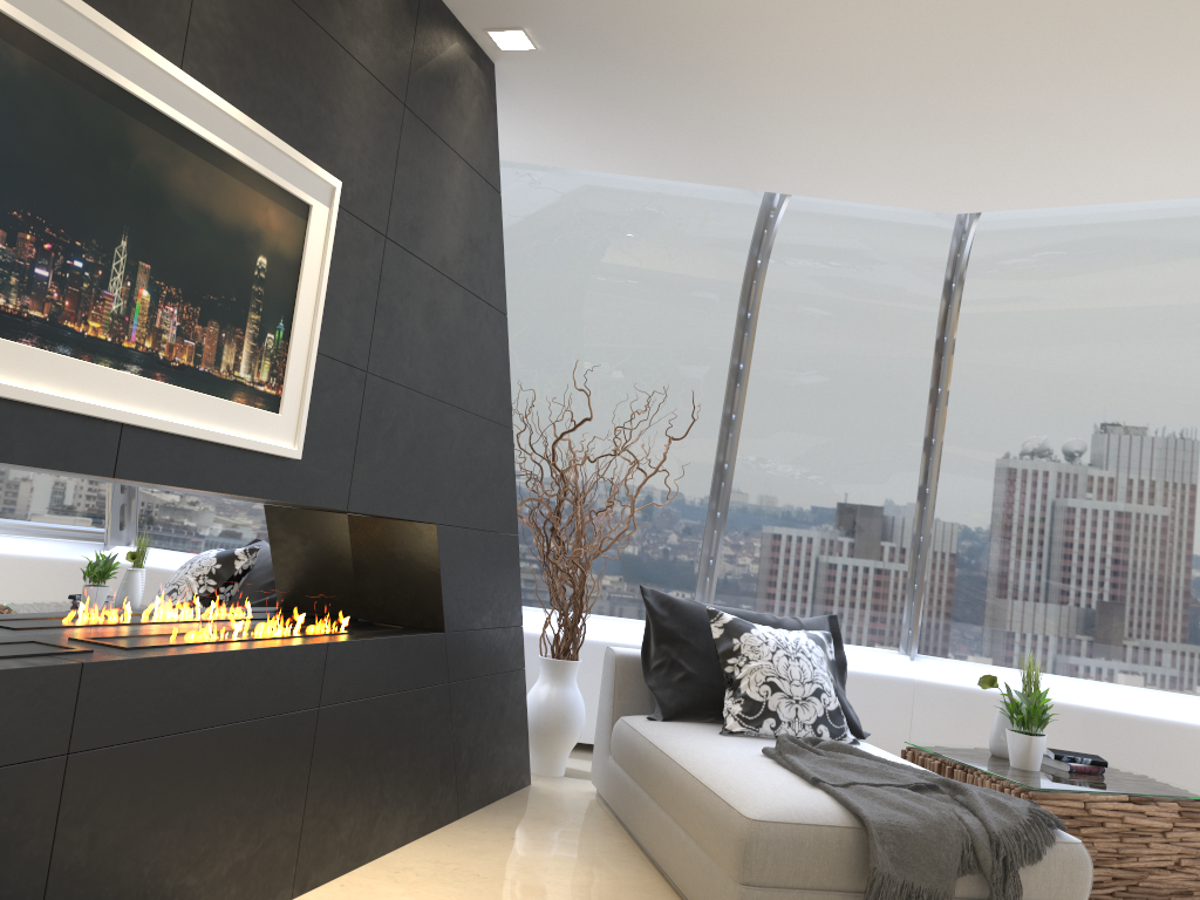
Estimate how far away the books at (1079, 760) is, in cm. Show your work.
Edges: (1042, 759), (1107, 767)
True span ~ 28.9 cm
Span in pixels = sqrt((1107 - 1042)**2 + (767 - 759)**2) = 65 px
Focal length ~ 1040 px
Distance = focal length * true span / span in pixels = 1040 * 28.9 / 65 = 462.4 cm
